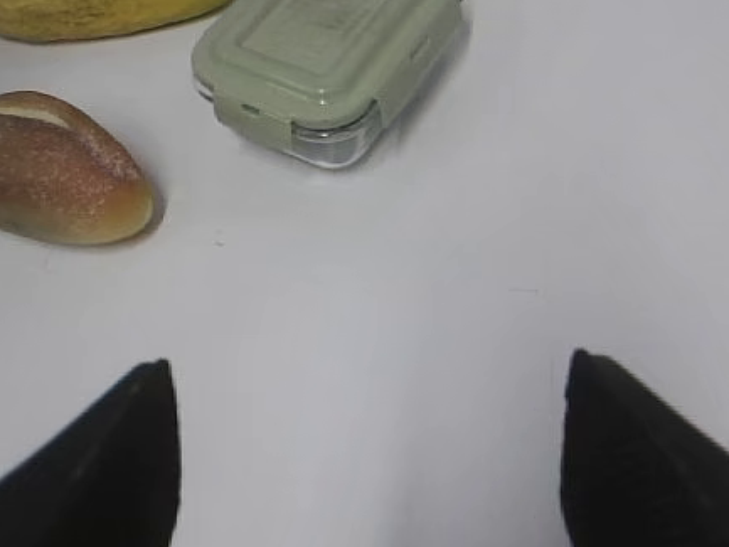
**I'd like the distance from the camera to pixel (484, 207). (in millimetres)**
407 millimetres.

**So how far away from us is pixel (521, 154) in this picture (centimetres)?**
42.4 centimetres.

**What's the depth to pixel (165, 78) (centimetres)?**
47.6 centimetres.

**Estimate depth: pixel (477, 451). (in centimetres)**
34.0 centimetres.

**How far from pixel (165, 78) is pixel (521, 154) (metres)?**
0.209 metres.

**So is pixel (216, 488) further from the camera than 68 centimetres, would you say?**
No.

